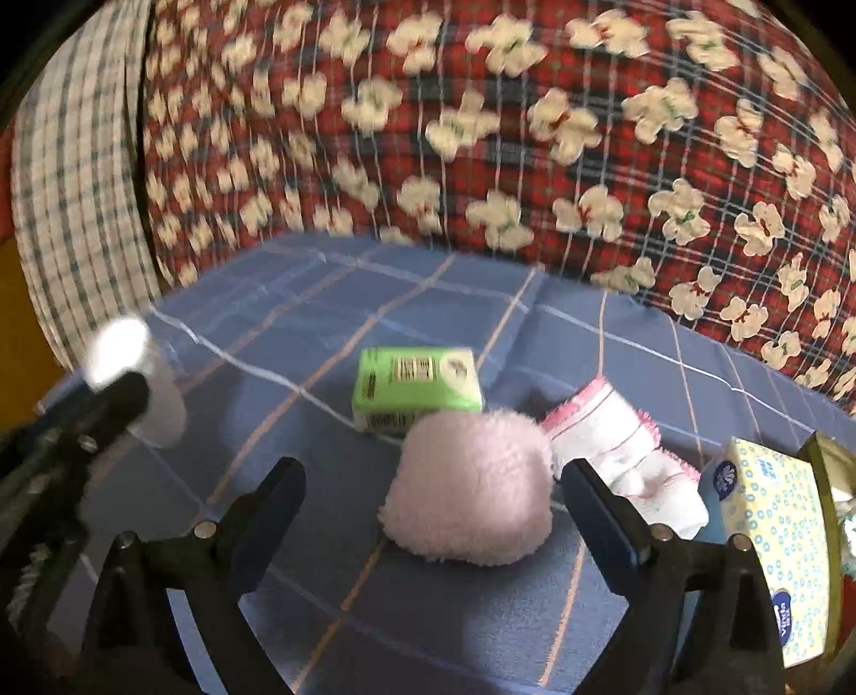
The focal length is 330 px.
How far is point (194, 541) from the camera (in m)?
0.056
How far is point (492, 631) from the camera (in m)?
0.102
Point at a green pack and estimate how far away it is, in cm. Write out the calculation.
Position in the image: (415, 388)
Edges: (352, 392), (481, 390)
Size in pixels = sqrt((481 - 352)^2 + (392 - 390)^2) = 129 px
Physical size ≈ 6.8 cm
Depth = focal length * physical size / size in pixels = 330 * 6.8 / 129 = 17.4 cm
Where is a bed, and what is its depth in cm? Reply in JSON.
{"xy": [332, 300], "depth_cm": 28.5}
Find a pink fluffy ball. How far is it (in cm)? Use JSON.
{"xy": [471, 511], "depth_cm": 11.2}
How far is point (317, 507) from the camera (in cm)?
14.1
